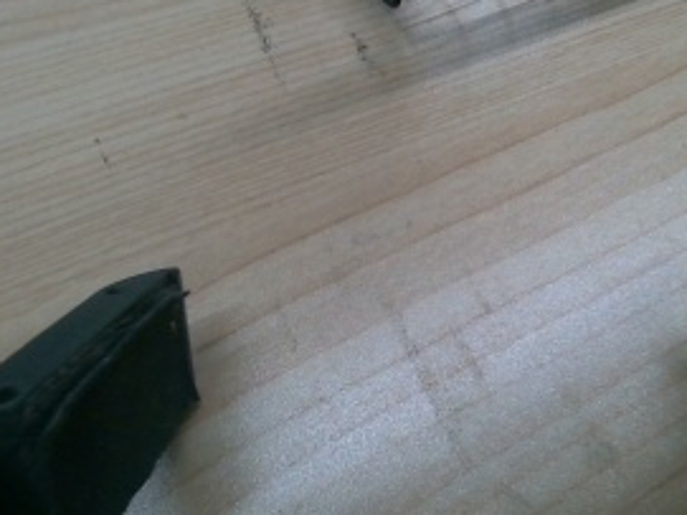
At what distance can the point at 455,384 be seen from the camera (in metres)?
0.099

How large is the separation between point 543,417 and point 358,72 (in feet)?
0.292

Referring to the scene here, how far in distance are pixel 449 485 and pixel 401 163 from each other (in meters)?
0.067

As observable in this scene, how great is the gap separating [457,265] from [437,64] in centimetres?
5.4

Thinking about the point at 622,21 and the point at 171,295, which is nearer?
the point at 171,295

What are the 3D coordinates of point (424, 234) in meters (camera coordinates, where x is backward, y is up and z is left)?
(-0.113, 0.005, -0.017)

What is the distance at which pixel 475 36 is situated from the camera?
0.136 m

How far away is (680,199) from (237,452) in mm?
103

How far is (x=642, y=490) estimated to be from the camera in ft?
0.288

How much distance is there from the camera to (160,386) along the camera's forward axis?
0.262 ft

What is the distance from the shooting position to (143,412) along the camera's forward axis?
7.5 centimetres

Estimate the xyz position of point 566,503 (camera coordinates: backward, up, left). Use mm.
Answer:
(-88, -41, -37)

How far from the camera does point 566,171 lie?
0.117 metres

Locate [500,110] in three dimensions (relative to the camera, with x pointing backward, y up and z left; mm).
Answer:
(-125, 34, -37)

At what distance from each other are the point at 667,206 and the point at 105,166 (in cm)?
12.3

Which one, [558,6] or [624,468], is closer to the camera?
[624,468]

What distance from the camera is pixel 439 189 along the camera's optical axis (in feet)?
0.387

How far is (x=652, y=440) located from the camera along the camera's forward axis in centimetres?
9.1

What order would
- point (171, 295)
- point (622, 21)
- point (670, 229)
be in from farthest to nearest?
point (622, 21) → point (670, 229) → point (171, 295)

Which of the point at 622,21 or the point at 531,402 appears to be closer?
the point at 531,402

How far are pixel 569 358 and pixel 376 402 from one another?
37 mm

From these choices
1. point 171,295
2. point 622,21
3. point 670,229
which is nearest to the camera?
point 171,295

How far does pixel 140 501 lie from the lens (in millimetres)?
96
